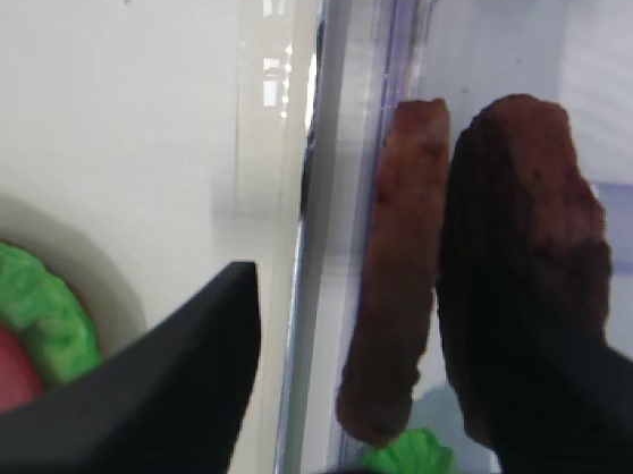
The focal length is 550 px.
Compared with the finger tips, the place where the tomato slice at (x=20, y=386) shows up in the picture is lower.
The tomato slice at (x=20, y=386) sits 4.7 inches from the gripper's fingertips.
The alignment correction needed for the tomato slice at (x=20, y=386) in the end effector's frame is 4.1 inches left and 2.0 inches down.
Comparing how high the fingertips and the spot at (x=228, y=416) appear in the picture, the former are higher.
